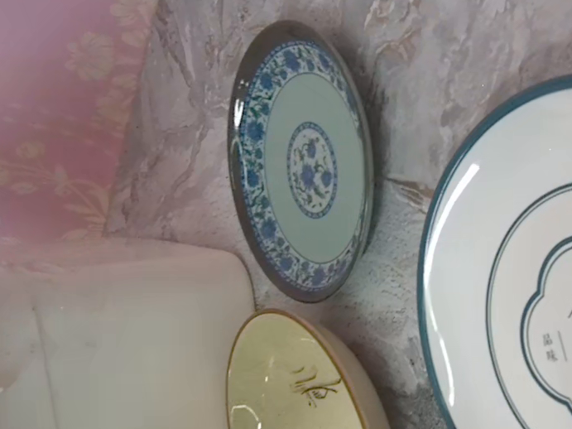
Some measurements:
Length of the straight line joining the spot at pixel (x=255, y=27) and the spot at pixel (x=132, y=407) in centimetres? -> ~24.2 cm
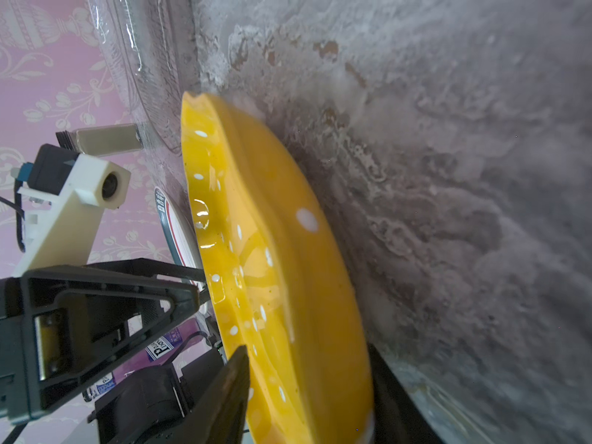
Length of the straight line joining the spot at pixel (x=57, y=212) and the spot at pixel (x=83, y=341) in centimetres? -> ~8.0 cm
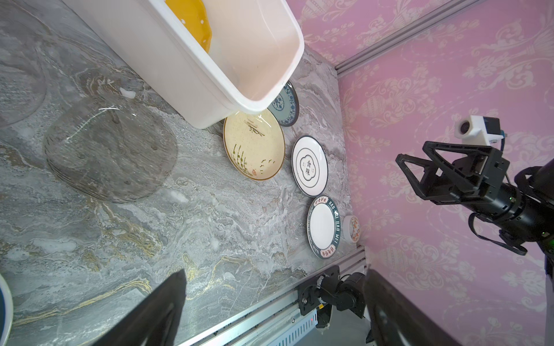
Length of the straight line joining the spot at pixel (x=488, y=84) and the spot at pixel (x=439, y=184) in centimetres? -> ~47.8 cm
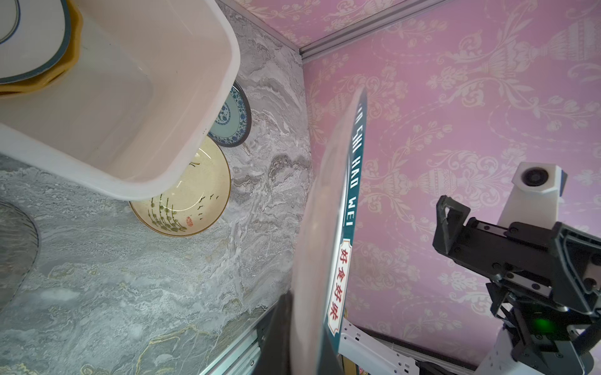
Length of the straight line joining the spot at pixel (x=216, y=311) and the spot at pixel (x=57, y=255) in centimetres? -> ~26.8 cm
